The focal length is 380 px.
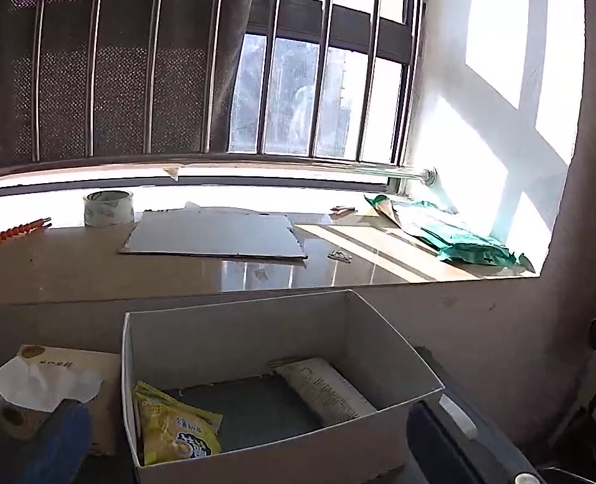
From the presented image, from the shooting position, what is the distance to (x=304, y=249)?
625 mm

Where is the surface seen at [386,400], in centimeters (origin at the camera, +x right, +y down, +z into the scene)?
(10.9, 18.4, 42.1)

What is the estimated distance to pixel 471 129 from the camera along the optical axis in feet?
2.868

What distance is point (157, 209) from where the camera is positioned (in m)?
0.734

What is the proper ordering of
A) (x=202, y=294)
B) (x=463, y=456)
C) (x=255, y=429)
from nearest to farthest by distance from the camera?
(x=463, y=456) → (x=255, y=429) → (x=202, y=294)

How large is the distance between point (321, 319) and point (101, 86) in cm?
65.1

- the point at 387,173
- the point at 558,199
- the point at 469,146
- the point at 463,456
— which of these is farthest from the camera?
the point at 387,173

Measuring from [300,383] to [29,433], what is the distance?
12.73 inches

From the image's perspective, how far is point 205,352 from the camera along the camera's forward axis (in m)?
0.432

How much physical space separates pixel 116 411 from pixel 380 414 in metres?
0.251

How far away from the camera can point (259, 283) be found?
0.492 m

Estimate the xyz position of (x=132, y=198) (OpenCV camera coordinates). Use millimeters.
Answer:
(-301, -87, 660)

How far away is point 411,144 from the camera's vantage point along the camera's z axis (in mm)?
1096

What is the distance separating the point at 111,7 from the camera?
24.61 inches

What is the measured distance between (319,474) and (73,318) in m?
0.325

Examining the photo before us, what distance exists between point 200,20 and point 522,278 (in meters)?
0.844

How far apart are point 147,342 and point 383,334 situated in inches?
10.81

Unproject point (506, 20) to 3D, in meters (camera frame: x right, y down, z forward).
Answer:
(0.504, -0.535, 0.695)

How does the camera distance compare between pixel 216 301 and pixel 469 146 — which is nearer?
pixel 216 301

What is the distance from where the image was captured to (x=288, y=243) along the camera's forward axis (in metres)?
0.621

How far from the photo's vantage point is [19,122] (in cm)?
64.2

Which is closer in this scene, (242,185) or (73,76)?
(73,76)

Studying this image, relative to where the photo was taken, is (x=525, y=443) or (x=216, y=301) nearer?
(x=216, y=301)
